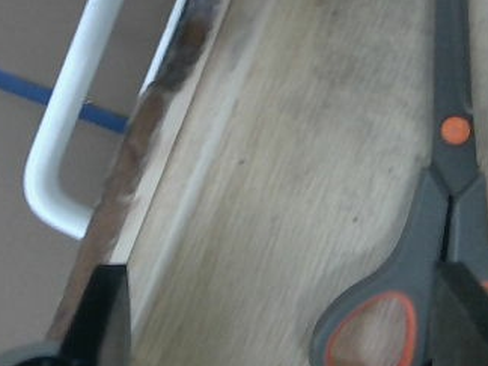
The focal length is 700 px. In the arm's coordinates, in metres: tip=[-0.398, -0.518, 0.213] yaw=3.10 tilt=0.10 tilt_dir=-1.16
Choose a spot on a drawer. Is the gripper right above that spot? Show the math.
Drawer: at (274, 152)
Where the gripper would land: (270, 249)
Offset right in the image ≈ 0.003 m
Offset up in the image ≈ 0.035 m
Image right, in the arm's axes = (cos(yaw), sin(yaw)) = (cos(3.10), sin(3.10)) = (-0.999, 0.042)
Image up, in the arm's axes = (-sin(yaw), cos(yaw)) = (-0.042, -0.999)
Move = offset right × image right + offset up × image up = 0.003 × (-0.999, 0.042) + 0.035 × (-0.042, -0.999) = (-0.004, -0.035) m
Goal = tip + move = (-0.398, -0.518) + (-0.004, -0.035) = (-0.402, -0.553) m
Length of the move = √((-0.004)² + (-0.035)²) = 0.035 m
Lined up (within 0.02 m)? 0.035 ≥ 0.02, so no
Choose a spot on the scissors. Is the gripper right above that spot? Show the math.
Scissors: at (386, 311)
Where the gripper would land: (270, 249)
Offset right in the image ≈ 0.039 m
Offset up in the image ≈ -0.017 m
Image right, in the arm's axes = (cos(yaw), sin(yaw)) = (cos(3.10), sin(3.10)) = (-0.999, 0.042)
Image up, in the arm's axes = (-sin(yaw), cos(yaw)) = (-0.042, -0.999)
Move = offset right × image right + offset up × image up = 0.039 × (-0.999, 0.042) + (-0.017) × (-0.042, -0.999) = (-0.038, 0.019) m
Goal = tip + move = (-0.398, -0.518) + (-0.038, 0.019) = (-0.436, -0.499) m
Length of the move = √((-0.038)² + 0.019²) = 0.042 m
Lined up (within 0.02 m)? 0.042 ≥ 0.02, so no
